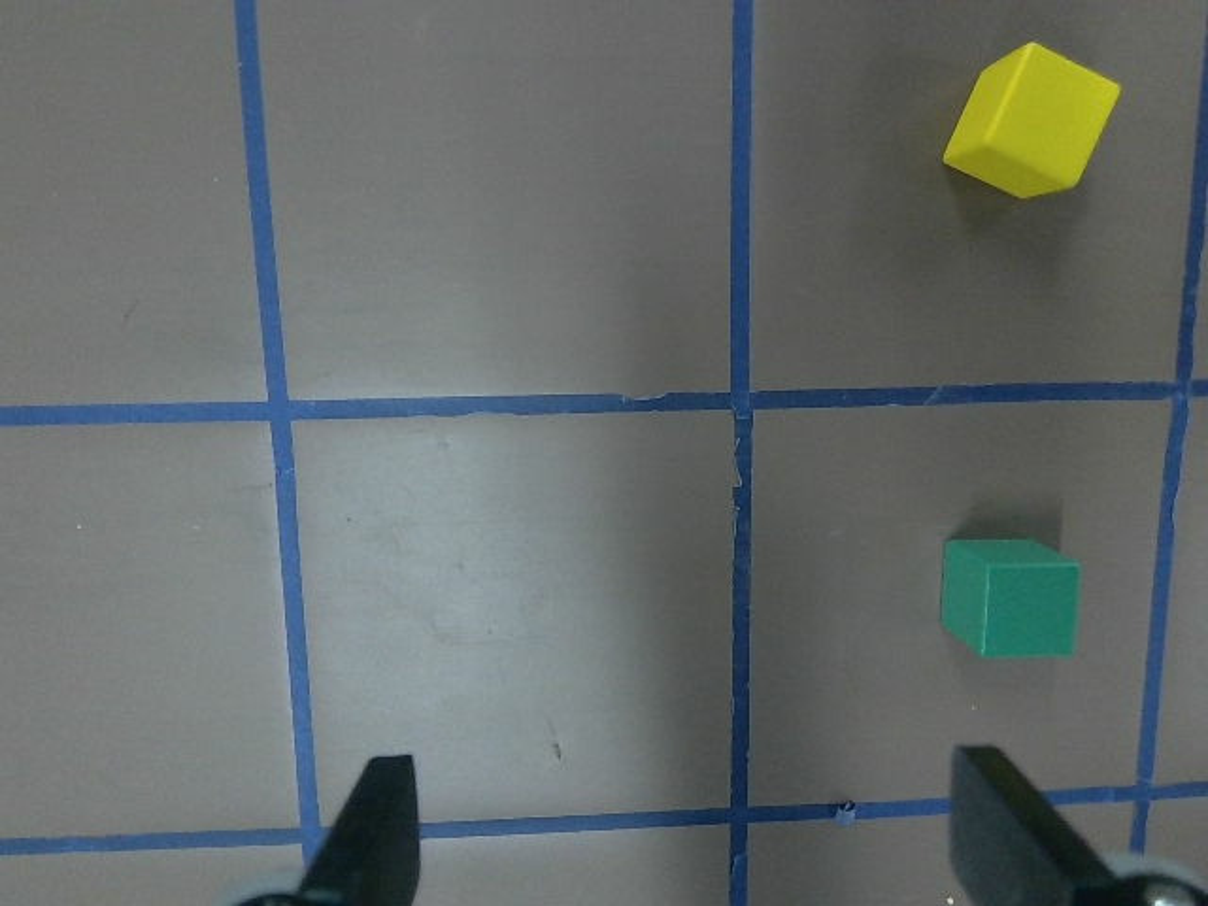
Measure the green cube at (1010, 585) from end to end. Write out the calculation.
True span ≈ 6.4 cm
Endpoints: (1009, 658), (1012, 539)
Span in the image = √((1012 - 1009)² + (658 - 539)²) = 119 px
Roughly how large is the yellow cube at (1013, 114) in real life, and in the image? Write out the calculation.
True span ≈ 6.6 cm
Endpoints: (971, 93), (1092, 154)
Span in the image = √((1092 - 971)² + (154 - 93)²) = 136 px
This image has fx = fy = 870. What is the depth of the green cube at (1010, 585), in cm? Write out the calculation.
Distance = focal length × true span / span in the image = 870 × 6.4 / 119 = 46.8 cm
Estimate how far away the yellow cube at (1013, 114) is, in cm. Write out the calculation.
Distance = focal length × true span / span in the image = 870 × 6.6 / 136 = 42.2 cm
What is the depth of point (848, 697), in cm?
49.5
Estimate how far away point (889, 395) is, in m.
0.468
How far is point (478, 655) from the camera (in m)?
0.481
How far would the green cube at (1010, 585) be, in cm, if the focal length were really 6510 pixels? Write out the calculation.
Distance = focal length × true span / span in the image = 6510 × 6.4 / 119 = 350.1 cm
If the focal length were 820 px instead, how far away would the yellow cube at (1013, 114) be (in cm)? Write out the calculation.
Distance = focal length × true span / span in the image = 820 × 6.6 / 136 = 39.8 cm
